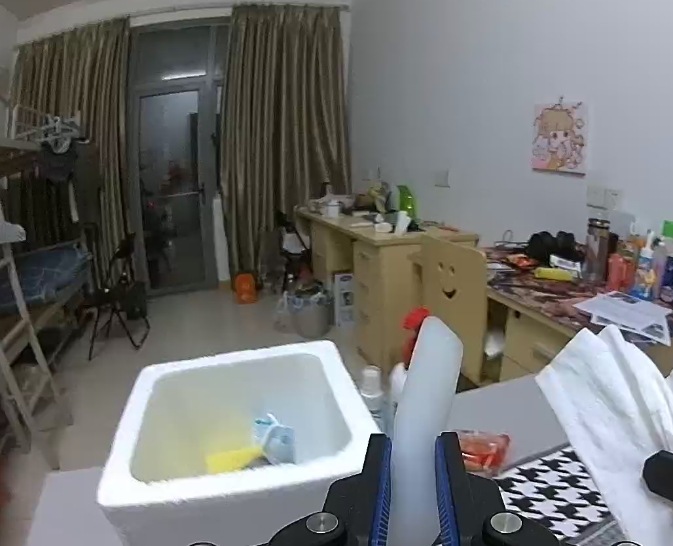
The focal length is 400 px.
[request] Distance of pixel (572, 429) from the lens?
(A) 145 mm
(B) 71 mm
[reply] A
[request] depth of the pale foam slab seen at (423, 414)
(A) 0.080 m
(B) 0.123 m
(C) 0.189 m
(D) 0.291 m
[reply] B
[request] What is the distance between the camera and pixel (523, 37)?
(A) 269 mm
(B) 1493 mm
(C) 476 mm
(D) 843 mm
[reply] B
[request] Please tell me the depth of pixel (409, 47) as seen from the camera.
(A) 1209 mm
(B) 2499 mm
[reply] B
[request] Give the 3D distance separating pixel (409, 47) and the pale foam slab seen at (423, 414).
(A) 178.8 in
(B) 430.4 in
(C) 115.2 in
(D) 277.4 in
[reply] C
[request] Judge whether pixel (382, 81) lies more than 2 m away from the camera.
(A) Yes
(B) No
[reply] A
